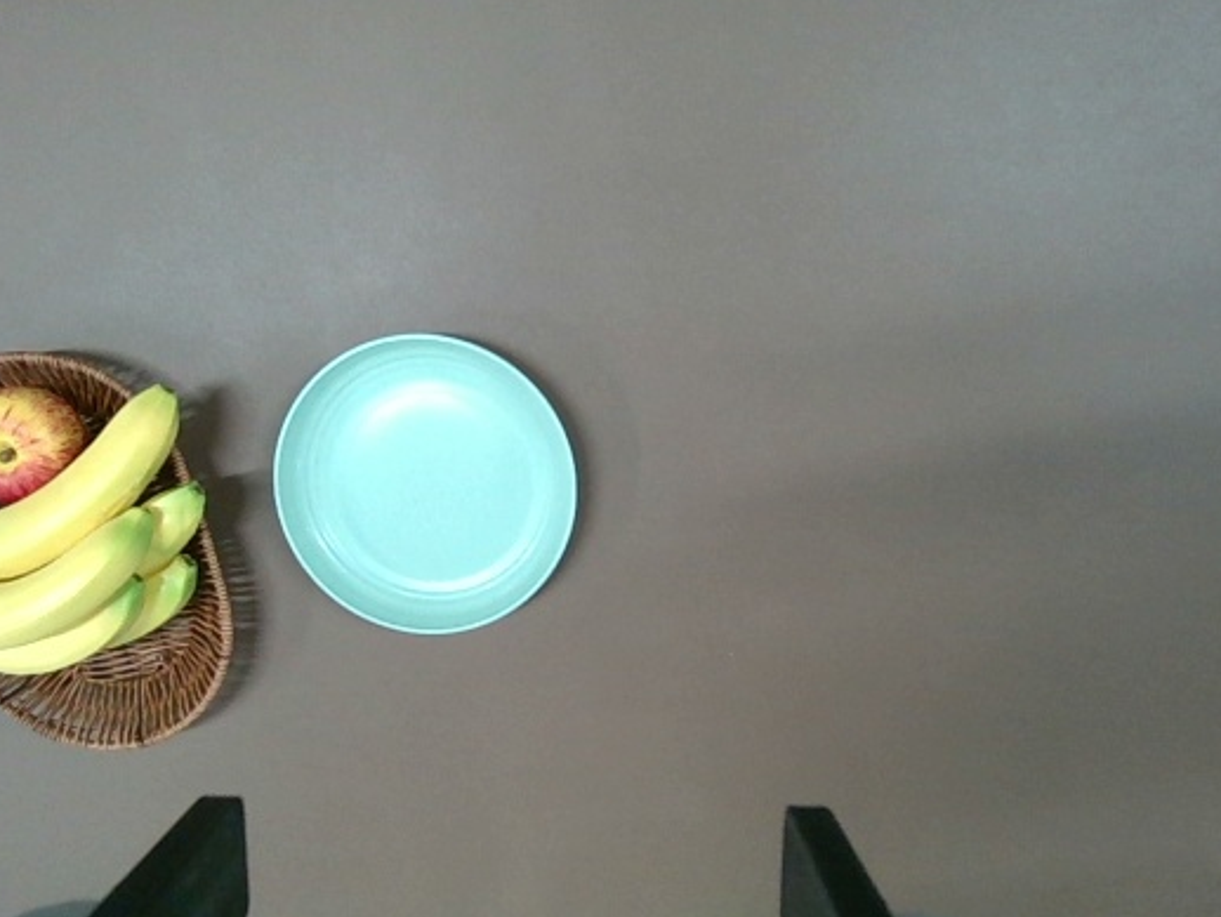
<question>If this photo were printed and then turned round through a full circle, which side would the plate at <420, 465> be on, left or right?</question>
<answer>left</answer>
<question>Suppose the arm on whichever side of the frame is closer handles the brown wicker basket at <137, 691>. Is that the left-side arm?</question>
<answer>yes</answer>
